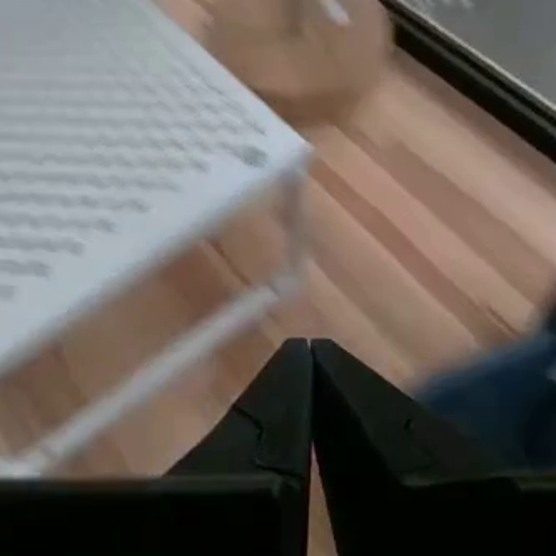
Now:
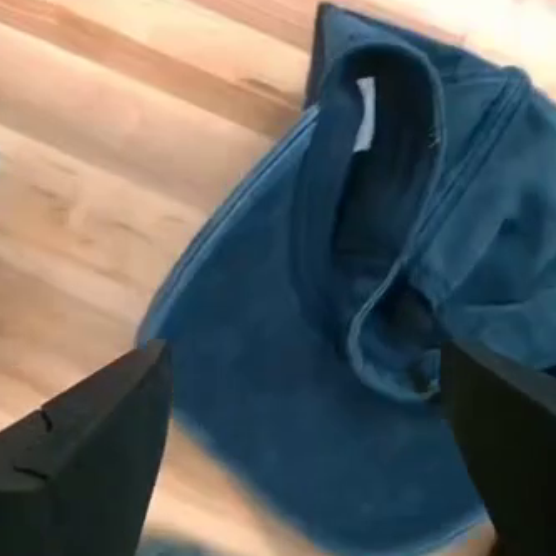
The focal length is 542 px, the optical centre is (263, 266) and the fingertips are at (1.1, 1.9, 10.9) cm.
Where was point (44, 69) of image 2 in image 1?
[357, 244]
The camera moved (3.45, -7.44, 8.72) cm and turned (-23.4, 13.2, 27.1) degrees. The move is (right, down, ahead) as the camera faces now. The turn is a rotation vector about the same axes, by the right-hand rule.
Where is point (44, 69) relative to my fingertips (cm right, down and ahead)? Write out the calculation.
Same point in image 1: (357, 244)
Lens distortion: small
With the camera's turn undone = (357, 244) rotated by (23.4, -13.2, -27.1) degrees = (159, -2)
Shift in x = 159 - 44 = 115 px
Pixels from centre = 159 - 263 = -104 px
Depth = (focal length · move right - pixels from centre · move ahead) / shift = (542 · 3.45 - (-104) · 8.72) / 115 = (1869.9 - (-906.88)) / 115 = 2776.78 / 115 = 24.1 cm
Right of the camera ≈ -9.9 cm
Down from the camera ≈ -8.9 cm
From the fingertips = (right, down, depth) - fingertips = (-9.9, -8.9, 24.1) - (1.1, 1.9, 10.9) = (-11.0, -10.8, 13.2) cm
Between the fingers? no
